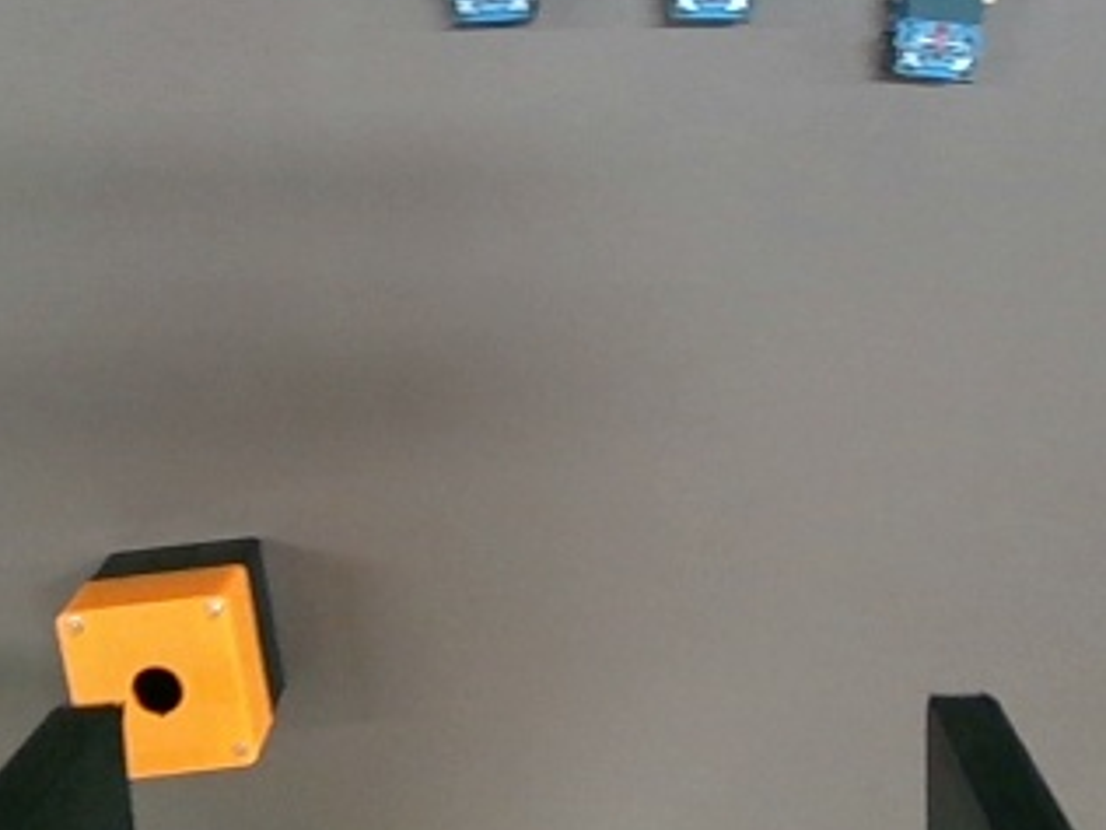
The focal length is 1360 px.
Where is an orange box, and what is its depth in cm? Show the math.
Position in the image: (169, 635)
Opposite edges: (156, 552), (184, 771)
Size in pixels = sqrt((184 - 156)^2 + (771 - 552)^2) = 221 px
Real size: about 9.7 cm
Distance from the camera = focal length * real size / size in pixels = 1360 * 9.7 / 221 = 59.7 cm
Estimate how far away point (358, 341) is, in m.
0.612
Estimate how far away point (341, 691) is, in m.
0.643
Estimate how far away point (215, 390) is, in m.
0.615
